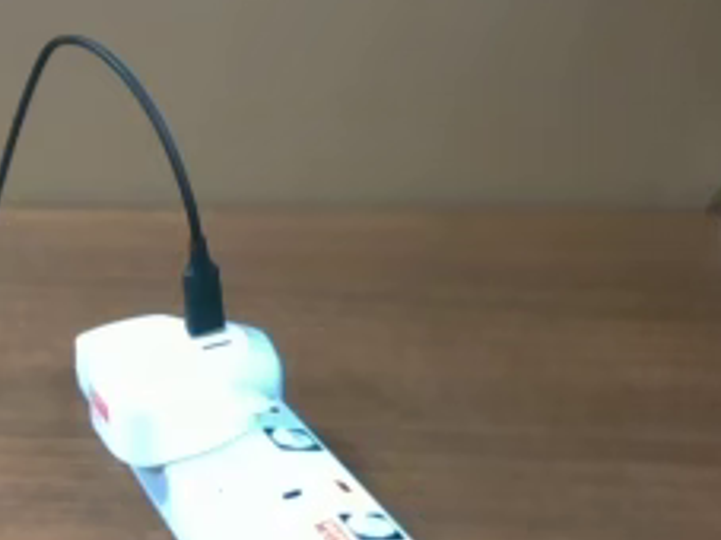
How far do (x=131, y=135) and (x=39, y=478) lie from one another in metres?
0.28

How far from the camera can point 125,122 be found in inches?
24.60

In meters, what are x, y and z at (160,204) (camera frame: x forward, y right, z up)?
(0.650, -0.129, 0.042)

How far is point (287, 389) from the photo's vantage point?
47.1cm

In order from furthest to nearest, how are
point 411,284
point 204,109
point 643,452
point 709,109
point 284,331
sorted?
point 709,109, point 204,109, point 411,284, point 284,331, point 643,452

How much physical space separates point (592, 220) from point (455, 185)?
0.09 meters

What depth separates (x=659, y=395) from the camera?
19.34 inches

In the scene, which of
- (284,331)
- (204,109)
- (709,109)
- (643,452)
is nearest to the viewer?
(643,452)

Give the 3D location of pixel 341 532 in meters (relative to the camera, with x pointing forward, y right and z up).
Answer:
(0.352, -0.008, -0.088)

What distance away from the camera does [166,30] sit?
0.60 meters

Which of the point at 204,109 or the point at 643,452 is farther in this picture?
the point at 204,109

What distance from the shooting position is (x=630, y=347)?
1.733ft

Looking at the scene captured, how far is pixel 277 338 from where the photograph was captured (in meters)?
0.51

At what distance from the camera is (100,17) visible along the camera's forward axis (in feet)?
1.95

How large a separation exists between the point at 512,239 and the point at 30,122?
30.2cm

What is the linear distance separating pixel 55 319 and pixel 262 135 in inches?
7.60

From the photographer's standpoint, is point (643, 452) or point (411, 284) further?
point (411, 284)

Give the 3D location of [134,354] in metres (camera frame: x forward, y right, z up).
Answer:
(0.380, -0.085, -0.032)

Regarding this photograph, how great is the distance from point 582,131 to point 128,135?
0.28m

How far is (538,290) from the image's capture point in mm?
574

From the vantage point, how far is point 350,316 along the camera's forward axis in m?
0.54

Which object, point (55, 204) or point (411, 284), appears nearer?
point (411, 284)

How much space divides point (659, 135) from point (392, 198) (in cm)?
17.0
